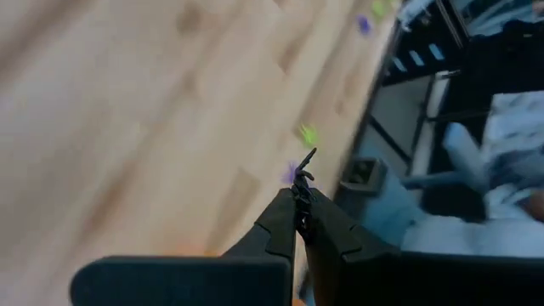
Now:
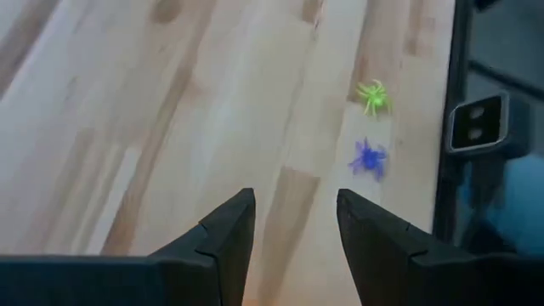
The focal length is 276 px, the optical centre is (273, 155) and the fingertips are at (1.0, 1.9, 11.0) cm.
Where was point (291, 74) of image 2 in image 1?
[262, 104]
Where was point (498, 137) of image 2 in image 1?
[367, 185]
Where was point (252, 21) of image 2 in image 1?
[246, 56]
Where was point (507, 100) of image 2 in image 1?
[377, 166]
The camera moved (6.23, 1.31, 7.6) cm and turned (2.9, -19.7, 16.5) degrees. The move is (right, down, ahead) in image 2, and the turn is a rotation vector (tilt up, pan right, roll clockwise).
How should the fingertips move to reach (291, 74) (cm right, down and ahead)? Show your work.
Same point in image 1: (262, 104)
Lens distortion: small
With the camera's turn undone = (262, 104) rotated by (-2.9, 19.7, -16.5) degrees = (345, 108)
Shift in x = 345 - 291 = 54 px
Pixels from centre = 345 - 273 = 72 px
Depth = (focal length · move right - pixels from centre · move ahead) / shift = (276 · 6.23 - 72 · 7.6) / 54 = (1719.48 - 547.2) / 54 = 1172.28 / 54 = 21.7 cm
Right of the camera = (x - centre x) · depth / focal length = (291 - 273) · 21.7 / 276 = 1.4 cm
Down from the camera = (y - centre y) · depth / focal length = (74 - 155) · 21.7 / 276 = -6.4 cm
From the fingertips = (right, down, depth) - fingertips = (1.4, -6.4, 21.7) - (1.0, 1.9, 11.0) = (0.4, -8.3, 10.7) cm
Between the fingers? no
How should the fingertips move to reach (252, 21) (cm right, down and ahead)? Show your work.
Same point in image 1: (246, 56)
Lens distortion: small
With the camera's turn undone = (246, 56) rotated by (-2.9, 19.7, -16.5) degrees = (315, 69)
Shift in x = 315 - 252 = 63 px
Pixels from centre = 315 - 273 = 42 px
Depth = (focal length · move right - pixels from centre · move ahead) / shift = (276 · 6.23 - 42 · 7.6) / 63 = (1719.48 - 319.2) / 63 = 1400.28 / 63 = 22.2 cm
Right of the camera = (x - centre x) · depth / focal length = (252 - 273) · 22.2 / 276 = -1.7 cm
Down from the camera = (y - centre y) · depth / focal length = (21 - 155) · 22.2 / 276 = -10.8 cm
From the fingertips = (right, down, depth) - fingertips = (-1.7, -10.8, 22.2) - (1.0, 1.9, 11.0) = (-2.7, -12.7, 11.2) cm
Between the fingers? no
